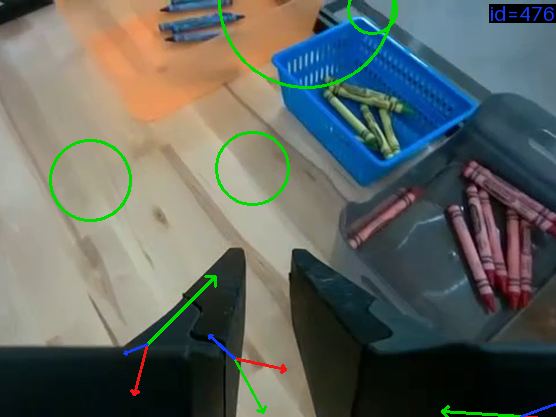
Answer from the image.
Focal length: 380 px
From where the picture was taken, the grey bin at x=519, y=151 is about 324 millimetres away.
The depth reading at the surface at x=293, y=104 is 375 millimetres.
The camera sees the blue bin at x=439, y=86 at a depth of 349 millimetres.
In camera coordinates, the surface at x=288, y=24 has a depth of 405 millimetres.
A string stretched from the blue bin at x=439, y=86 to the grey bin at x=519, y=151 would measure 85 millimetres.
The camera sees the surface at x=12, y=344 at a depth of 270 millimetres.
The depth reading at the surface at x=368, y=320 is 69 millimetres.
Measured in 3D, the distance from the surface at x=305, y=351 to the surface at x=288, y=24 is 388 millimetres.
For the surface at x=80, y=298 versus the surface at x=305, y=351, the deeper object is the surface at x=80, y=298.
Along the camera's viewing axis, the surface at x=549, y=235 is 329 millimetres out.
